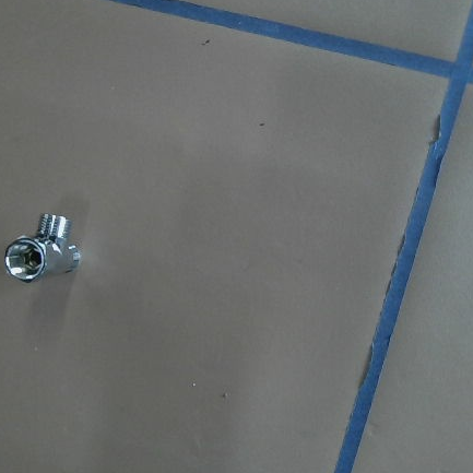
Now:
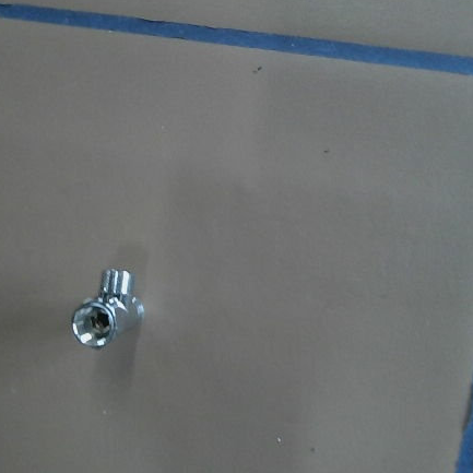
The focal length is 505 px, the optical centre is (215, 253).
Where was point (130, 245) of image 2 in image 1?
[73, 195]
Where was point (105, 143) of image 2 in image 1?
[58, 97]
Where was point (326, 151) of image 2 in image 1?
[261, 123]
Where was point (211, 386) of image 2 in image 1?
[137, 332]
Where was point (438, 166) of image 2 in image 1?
[360, 147]
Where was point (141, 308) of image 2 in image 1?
[77, 255]
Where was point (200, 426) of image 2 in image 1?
[124, 369]
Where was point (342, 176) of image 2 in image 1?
[274, 148]
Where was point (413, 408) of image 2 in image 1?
[317, 364]
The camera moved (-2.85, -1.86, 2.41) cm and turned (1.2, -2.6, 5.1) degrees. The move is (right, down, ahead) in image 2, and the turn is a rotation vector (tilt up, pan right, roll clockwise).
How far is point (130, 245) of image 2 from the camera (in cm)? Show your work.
In image 1: (73, 195)
Lens distortion: small
With the camera's turn undone = (73, 195) rotated by (-1.2, 2.6, -5.1) degrees = (94, 218)
Disparity in x = 94 - 130 = -36 px
Pixels from centre = 94 - 215 = -121 px
Depth = (focal length · move right - pixels from centre · move ahead) / disparity = (505 · (-2.85) - (-121) · 2.41) / (-36) = (-1439.25 - (-291.61)) / (-36) = -1147.64 / (-36) = 31.9 cm
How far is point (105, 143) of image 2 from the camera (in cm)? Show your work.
In image 1: (58, 97)
Lens distortion: small
With the camera's turn undone = (58, 97) rotated by (-1.2, 2.6, -5.1) degrees = (71, 124)
Disparity in x = 71 - 105 = -34 px
Pixels from centre = 71 - 215 = -144 px
Depth = (focal length · move right - pixels from centre · move ahead) / disparity = (505 · (-2.85) - (-144) · 2.41) / (-34) = (-1439.25 - (-347.04)) / (-34) = -1092.21 / (-34) = 32.1 cm
